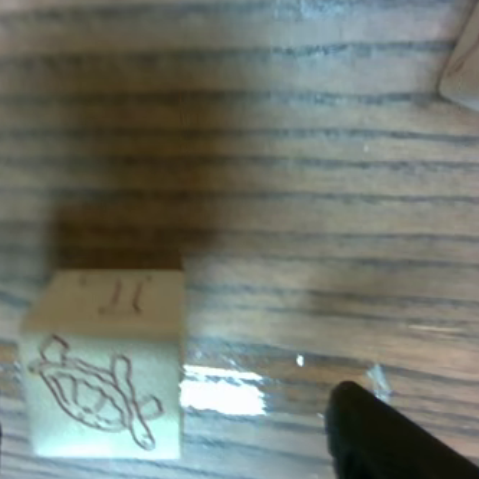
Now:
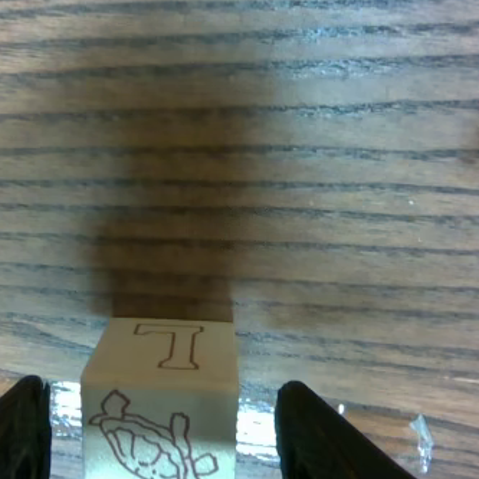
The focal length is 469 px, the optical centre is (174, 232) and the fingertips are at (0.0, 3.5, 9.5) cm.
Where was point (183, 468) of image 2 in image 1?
[127, 412]
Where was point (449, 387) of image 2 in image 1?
[405, 335]
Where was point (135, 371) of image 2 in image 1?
[76, 317]
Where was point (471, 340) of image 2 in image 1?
[425, 287]
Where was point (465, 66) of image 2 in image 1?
[419, 6]
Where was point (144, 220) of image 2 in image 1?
[96, 172]
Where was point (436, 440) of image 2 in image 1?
[393, 388]
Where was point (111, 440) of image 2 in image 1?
[53, 387]
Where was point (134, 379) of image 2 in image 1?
[74, 324]
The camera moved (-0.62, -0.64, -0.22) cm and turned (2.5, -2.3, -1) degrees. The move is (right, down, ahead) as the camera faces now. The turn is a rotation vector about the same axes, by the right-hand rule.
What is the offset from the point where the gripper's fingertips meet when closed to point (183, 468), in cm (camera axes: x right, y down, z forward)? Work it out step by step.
In image 1: (127, 412)
Lens distortion: small
Corrected for the turn = (127, 412) rotated by (-2.5, 2.3, 1) degrees = (142, 435)
Parallax in x = 142 - 183 = -41 px
Pixels from centre = 142 - 174 = -32 px
Depth = (focal length * move right - pixels from centre * move ahead) / parallax = (469 * (-0.62) - (-32) * (-0.22)) / (-41) = (-290.78 - 7.04) / (-41) = -297.82 / (-41) = 7.3 cm
Right of the camera = (x - centre x) * depth / focal length = (183 - 174) * 7.3 / 469 = 0.1 cm
Down from the camera = (y - centre y) * depth / focal length = (468 - 232) * 7.3 / 469 = 3.7 cm
Offset = (right, down, depth) - fingertips = (0.1, 3.7, 7.3) - (0.0, 3.5, 9.5) = (0.1, 0.2, -2.2) cm
Between the fingers? yes
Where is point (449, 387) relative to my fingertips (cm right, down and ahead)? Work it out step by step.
In image 1: (405, 335)
Lens distortion: small
Corrected for the turn = (405, 335) rotated by (-2.5, 2.3, 1) degrees = (430, 363)
Parallax in y = 363 - 387 = -24 px
Pixels from centre = 363 - 232 = 131 px
Depth = (focal length * move down - pixels from centre * move ahead) / parallax = (469 * (-0.64) - 131 * (-0.22)) / (-24) = (-300.16 - (-28.82)) / (-24) = -271.34 / (-24) = 11.3 cm
Right of the camera = (x - centre x) * depth / focal length = (449 - 174) * 11.3 / 469 = 6.6 cm
Down from the camera = (y - centre y) * depth / focal length = (387 - 232) * 11.3 / 469 = 3.7 cm
Offset = (right, down, depth) - fingertips = (6.6, 3.7, 11.3) - (0.0, 3.5, 9.5) = (6.6, 0.2, 1.8) cm
Between the fingers? no
